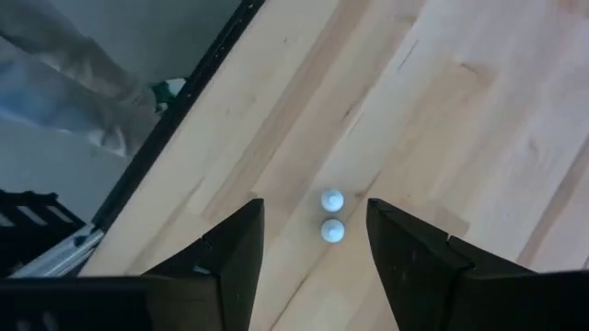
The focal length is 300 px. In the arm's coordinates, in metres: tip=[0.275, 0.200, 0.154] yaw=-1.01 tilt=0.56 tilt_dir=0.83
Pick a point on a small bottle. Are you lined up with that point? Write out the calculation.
Small bottle: at (332, 228)
Where the gripper would land: (333, 218)
Gap right in the image: about -0.001 m
Gap up in the image: about -0.008 m
Image right, in the arm's axes = (cos(yaw), sin(yaw)) = (cos(-1.01), sin(-1.01)) = (0.532, -0.847)
Image up, in the arm's axes = (-sin(yaw), cos(yaw)) = (0.847, 0.532)
Move = gap right * image right + gap up * image up = -0.001 * (0.532, -0.847) + (-0.008) * (0.847, 0.532) = (-0.007, -0.003) m
New position = tip + move = (0.275, 0.200) + (-0.007, -0.003) = (0.268, 0.197) m
Length of the move = sqrt((-0.007)^2 + (-0.003)^2) = 0.008 m
Lined up (within 0.02 m)? 0.008 < 0.02, so yes
